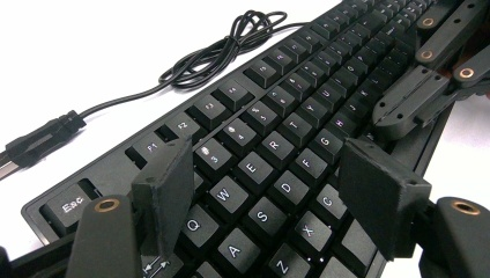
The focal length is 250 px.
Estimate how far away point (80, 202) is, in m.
0.099
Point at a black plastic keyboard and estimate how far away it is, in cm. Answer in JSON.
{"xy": [269, 122], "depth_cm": 13.9}
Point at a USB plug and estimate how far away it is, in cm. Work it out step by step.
Position in the image: (32, 146)
Endpoints: (32, 132), (44, 155)
Size in pixels = sqrt((44 - 32)^2 + (155 - 132)^2) = 26 px
Actual size: about 1.2 cm
Distance = focal length * actual size / size in pixels = 250 * 1.2 / 26 = 11.5 cm
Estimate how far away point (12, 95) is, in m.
0.144
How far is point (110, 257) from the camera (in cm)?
4.8
